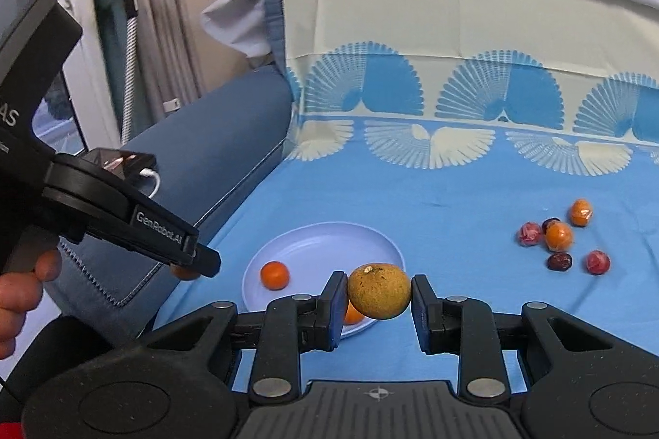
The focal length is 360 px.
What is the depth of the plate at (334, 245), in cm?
46.6
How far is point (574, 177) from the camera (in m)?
0.584
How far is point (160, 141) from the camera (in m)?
0.498
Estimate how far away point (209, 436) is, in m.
0.042
